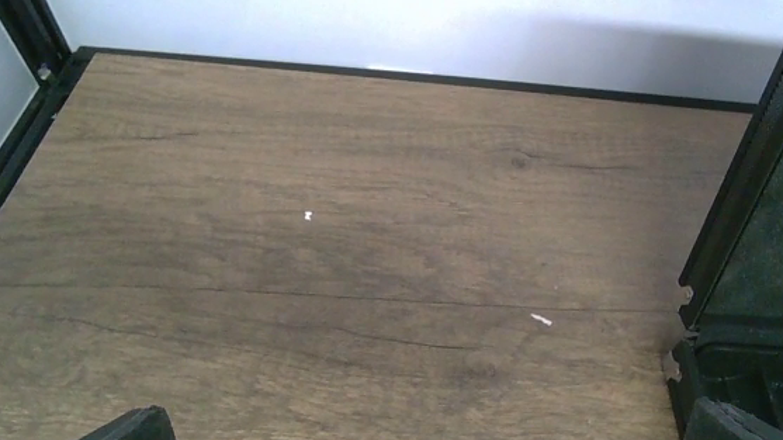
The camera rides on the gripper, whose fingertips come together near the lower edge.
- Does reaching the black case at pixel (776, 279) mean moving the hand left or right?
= right
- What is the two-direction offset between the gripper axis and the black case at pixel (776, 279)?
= 20.4cm right and 8.5cm down
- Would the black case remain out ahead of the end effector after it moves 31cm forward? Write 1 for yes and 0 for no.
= 0
